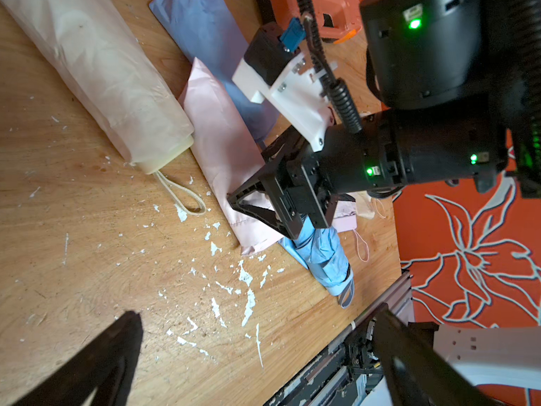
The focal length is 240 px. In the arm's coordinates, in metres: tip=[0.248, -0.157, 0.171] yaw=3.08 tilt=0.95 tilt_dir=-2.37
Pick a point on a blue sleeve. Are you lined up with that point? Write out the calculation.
Blue sleeve: at (208, 39)
Going straight down, the gripper lands at: (134, 275)
Error right in the image ≈ 0.036 m
Error up in the image ≈ 0.210 m
Image right, in the arm's axes = (cos(yaw), sin(yaw)) = (cos(3.08), sin(3.08)) = (-0.998, 0.062)
Image up, in the arm's axes = (-sin(yaw), cos(yaw)) = (-0.062, -0.998)
Move = error right × image right + error up × image up = 0.036 × (-0.998, 0.062) + 0.210 × (-0.062, -0.998) = (-0.049, -0.207) m
New position = tip + move = (0.248, -0.157) + (-0.049, -0.207) = (0.199, -0.364) m
Distance to move = √((-0.049)² + (-0.207)²) = 0.213 m
Lined up (within 0.02 m)? 0.213 ≥ 0.02, so no
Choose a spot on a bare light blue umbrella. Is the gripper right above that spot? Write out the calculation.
Bare light blue umbrella: at (321, 254)
Going straight down, the gripper lands at: (134, 275)
Error right in the image ≈ 0.219 m
Error up in the image ≈ 0.006 m
Image right, in the arm's axes = (cos(yaw), sin(yaw)) = (cos(3.08), sin(3.08)) = (-0.998, 0.062)
Image up, in the arm's axes = (-sin(yaw), cos(yaw)) = (-0.062, -0.998)
Move = error right × image right + error up × image up = 0.219 × (-0.998, 0.062) + 0.006 × (-0.062, -0.998) = (-0.219, 0.008) m
New position = tip + move = (0.248, -0.157) + (-0.219, 0.008) = (0.029, -0.149) m
Distance to move = √((-0.219)² + 0.008²) = 0.219 m
Lined up (within 0.02 m)? 0.219 ≥ 0.02, so no
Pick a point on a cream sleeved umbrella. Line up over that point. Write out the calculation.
Cream sleeved umbrella: at (99, 68)
Going straight down, the gripper lands at: (134, 275)
Error right in the image ≈ -0.049 m
Error up in the image ≈ 0.135 m
Image right, in the arm's axes = (cos(yaw), sin(yaw)) = (cos(3.08), sin(3.08)) = (-0.998, 0.062)
Image up, in the arm's axes = (-sin(yaw), cos(yaw)) = (-0.062, -0.998)
Move = error right × image right + error up × image up = -0.049 × (-0.998, 0.062) + 0.135 × (-0.062, -0.998) = (0.041, -0.138) m
New position = tip + move = (0.248, -0.157) + (0.041, -0.138) = (0.289, -0.295) m
Distance to move = √(0.041² + (-0.138)²) = 0.144 m
Already lined up (within 0.02 m)? 0.144 ≥ 0.02, so no
